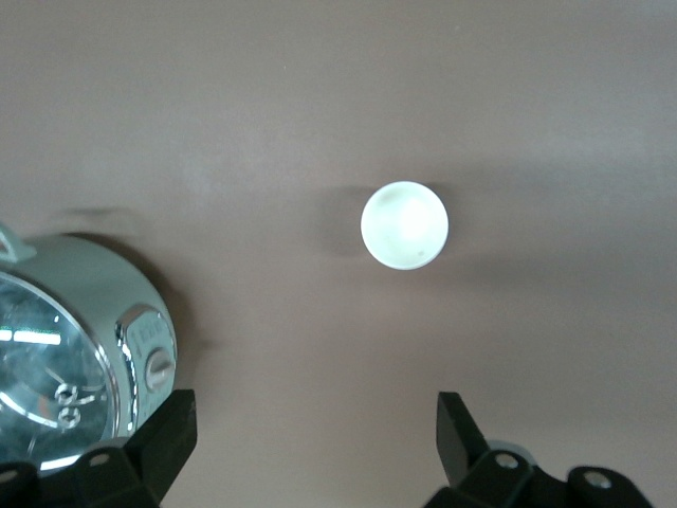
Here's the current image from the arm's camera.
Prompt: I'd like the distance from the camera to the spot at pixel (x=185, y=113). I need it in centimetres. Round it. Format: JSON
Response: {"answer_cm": 43}

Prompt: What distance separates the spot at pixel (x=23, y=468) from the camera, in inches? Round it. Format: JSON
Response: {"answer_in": 4}

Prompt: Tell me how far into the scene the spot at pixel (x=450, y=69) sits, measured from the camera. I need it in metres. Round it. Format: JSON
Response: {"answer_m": 0.41}

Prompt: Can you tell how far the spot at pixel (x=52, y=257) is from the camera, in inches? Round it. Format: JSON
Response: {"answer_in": 15}

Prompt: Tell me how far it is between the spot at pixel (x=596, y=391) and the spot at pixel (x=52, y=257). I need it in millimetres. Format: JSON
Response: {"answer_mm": 592}

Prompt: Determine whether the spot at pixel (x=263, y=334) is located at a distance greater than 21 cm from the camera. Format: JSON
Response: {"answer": true}

